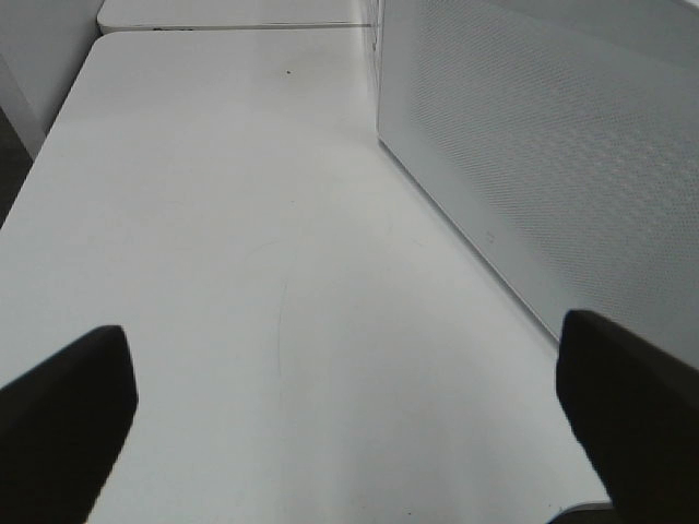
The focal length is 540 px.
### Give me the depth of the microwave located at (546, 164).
Approximately 34.0 cm.

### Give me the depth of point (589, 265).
Approximately 33.8 cm.

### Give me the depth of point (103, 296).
Approximately 43.1 cm.

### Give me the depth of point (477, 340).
Approximately 40.7 cm.

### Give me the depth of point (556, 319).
Approximately 39.2 cm.

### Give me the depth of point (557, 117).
Approximately 31.7 cm.

